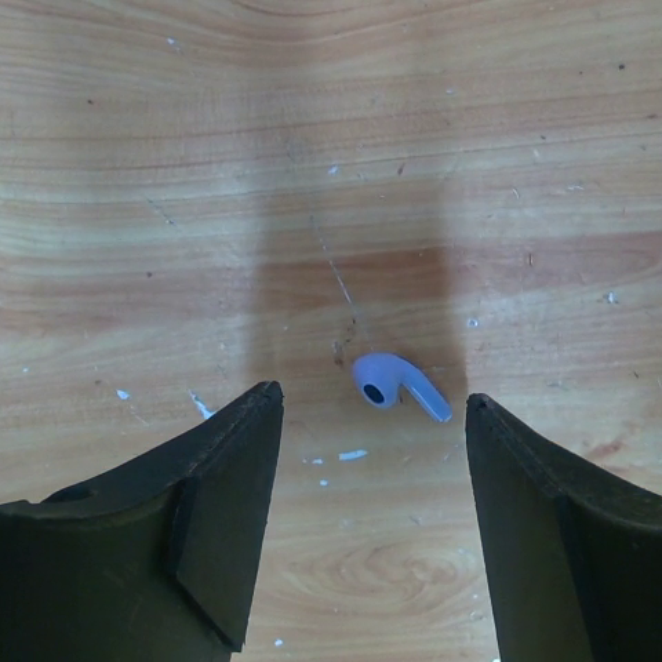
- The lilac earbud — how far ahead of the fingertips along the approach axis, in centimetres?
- 0.8 cm.
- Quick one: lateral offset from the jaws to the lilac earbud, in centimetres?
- Right 0.3 cm.
